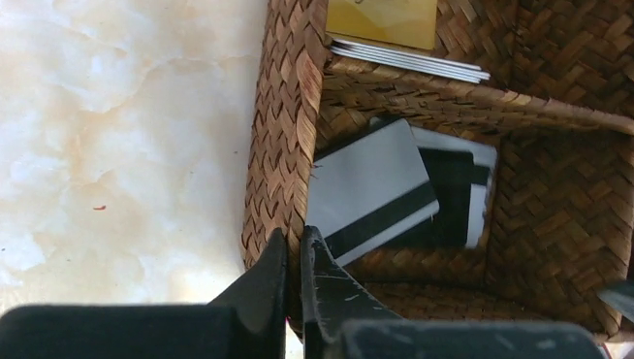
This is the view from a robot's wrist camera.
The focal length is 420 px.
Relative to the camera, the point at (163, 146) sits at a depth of 18.8 centimetres.
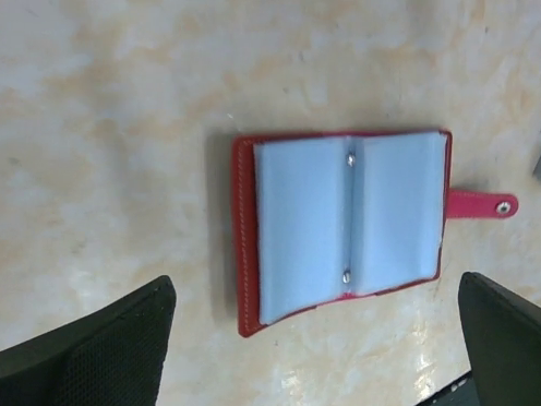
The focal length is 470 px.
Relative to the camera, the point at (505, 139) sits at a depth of 33.5 centimetres.
